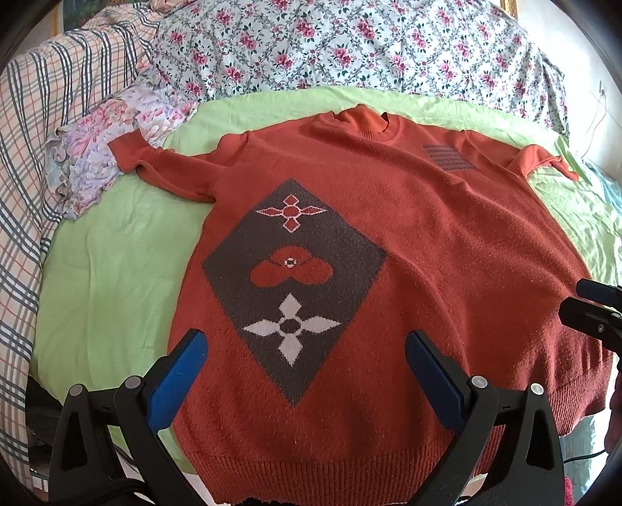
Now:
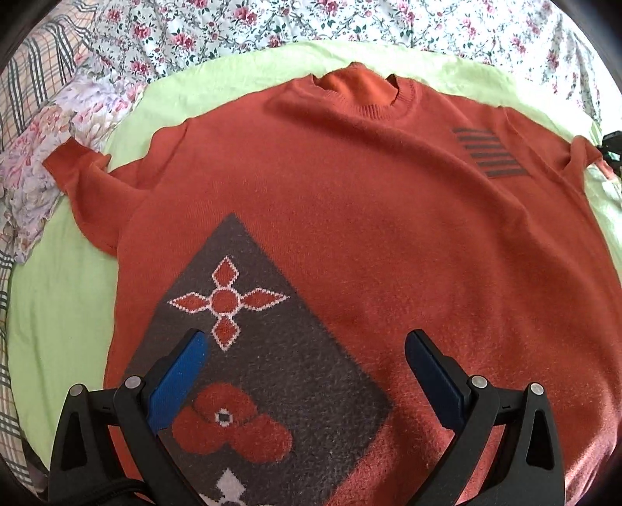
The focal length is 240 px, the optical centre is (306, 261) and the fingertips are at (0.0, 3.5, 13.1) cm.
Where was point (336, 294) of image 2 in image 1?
[352, 210]
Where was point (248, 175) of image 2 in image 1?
[299, 161]
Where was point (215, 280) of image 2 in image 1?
[285, 203]
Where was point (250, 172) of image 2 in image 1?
[299, 160]
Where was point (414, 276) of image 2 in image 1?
[393, 207]
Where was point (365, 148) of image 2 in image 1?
[365, 154]
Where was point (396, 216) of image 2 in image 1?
[382, 183]
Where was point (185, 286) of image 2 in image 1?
[266, 205]
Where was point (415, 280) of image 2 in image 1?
[393, 209]
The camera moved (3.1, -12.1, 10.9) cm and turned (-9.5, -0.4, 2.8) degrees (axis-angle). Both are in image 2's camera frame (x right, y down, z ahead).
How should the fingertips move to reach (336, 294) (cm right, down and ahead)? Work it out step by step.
Match in image 1: (352, 210)
Lens distortion: small
Without the rotation = (352, 210) rotated by (9.5, 0.4, -2.8) degrees = (352, 164)
Parallax in y = 164 - 294 = -130 px
Pixels from centre = 164 - 261 = -97 px
Depth = (focal length × move down - pixels from centre × move ahead) / parallax = (240 × (-12.1) - (-97) × 10.9) / (-130) = (-2904 - (-1057.3)) / (-130) = -1846.7 / (-130) = 14.2 cm
Right of the camera = (x - centre x) × depth / focal length = (336 - 306) × 14.2 / 240 = 1.8 cm
Down from the camera = (y - centre y) × depth / focal length = (294 - 261) × 14.2 / 240 = 2.0 cm
From the fingertips = (right, down, depth) - fingertips = (1.8, 2.0, 14.2) - (0.0, 3.5, 13.1) = (1.8, -1.5, 1.1) cm
Would the fingertips close on that exact spot? maybe
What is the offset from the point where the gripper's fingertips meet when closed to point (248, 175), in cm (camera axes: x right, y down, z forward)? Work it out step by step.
Match in image 1: (299, 161)
Lens distortion: too large to triangulate
Estimated depth ≈ 18.3 cm
Right of the camera ≈ -4.7 cm
Down from the camera ≈ -7.0 cm
From the fingertips = (right, down, depth) - fingertips = (-4.7, -7.0, 18.3) - (0.0, 3.5, 13.1) = (-4.7, -10.5, 5.2) cm
Would the fingertips close on that exact spot? no
